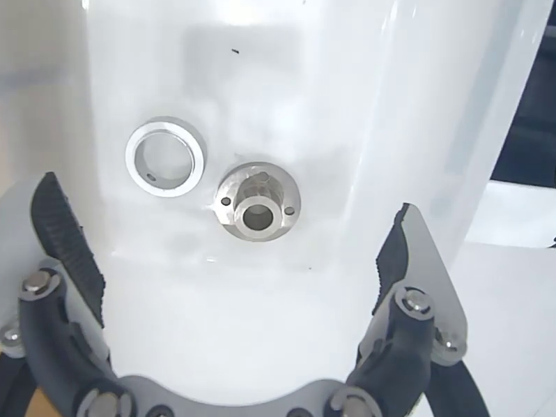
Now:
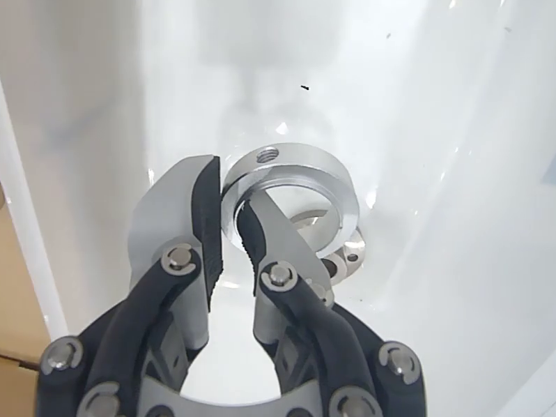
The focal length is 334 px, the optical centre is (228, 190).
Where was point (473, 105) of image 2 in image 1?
[383, 64]
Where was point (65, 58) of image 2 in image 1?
[5, 6]
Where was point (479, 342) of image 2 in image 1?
hidden
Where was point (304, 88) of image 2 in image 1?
[235, 52]
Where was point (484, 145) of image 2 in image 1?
[398, 102]
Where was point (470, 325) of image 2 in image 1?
hidden
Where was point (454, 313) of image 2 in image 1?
hidden
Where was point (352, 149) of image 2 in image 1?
[282, 111]
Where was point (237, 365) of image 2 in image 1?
[195, 353]
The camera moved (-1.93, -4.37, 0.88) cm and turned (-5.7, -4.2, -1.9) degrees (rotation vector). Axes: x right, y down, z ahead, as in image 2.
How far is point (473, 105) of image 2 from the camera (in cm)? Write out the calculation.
Same point in image 1: (383, 64)
Lens distortion: too large to triangulate
Depth: about 16.4 cm
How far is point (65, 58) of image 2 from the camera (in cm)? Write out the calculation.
Same point in image 1: (5, 6)
Lens distortion: too large to triangulate
Depth: about 12.4 cm
